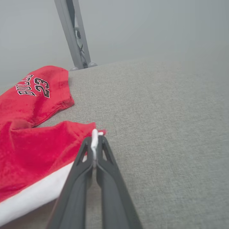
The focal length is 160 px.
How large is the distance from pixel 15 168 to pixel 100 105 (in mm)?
147

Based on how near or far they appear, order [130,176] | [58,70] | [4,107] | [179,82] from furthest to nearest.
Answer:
[58,70], [179,82], [4,107], [130,176]

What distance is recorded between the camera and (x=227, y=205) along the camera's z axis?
14.5 cm

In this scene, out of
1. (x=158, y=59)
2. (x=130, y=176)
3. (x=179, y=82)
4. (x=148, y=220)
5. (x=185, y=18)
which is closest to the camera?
(x=148, y=220)

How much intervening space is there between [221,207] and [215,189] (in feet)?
0.052

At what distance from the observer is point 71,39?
1.921 ft

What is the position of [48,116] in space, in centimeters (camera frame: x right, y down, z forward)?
(-10.3, 0.3, 23.6)

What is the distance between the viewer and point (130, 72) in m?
0.325

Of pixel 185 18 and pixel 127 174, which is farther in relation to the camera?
pixel 185 18

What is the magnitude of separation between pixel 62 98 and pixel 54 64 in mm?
437

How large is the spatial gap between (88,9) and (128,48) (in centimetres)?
19.7

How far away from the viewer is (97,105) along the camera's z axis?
0.826 ft

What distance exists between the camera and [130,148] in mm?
188

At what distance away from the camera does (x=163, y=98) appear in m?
0.251

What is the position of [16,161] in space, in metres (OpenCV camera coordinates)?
(-0.103, 0.049, 0.149)

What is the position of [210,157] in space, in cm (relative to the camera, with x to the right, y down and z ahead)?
(10.1, 4.6, 17.7)

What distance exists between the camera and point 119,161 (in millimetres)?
176

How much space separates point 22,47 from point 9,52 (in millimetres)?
55

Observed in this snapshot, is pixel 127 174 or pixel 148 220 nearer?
pixel 148 220

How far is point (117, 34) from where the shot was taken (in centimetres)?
60.1

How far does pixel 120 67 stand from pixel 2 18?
18.09 inches

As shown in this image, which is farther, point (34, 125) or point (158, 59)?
point (158, 59)

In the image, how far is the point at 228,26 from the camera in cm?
63.9
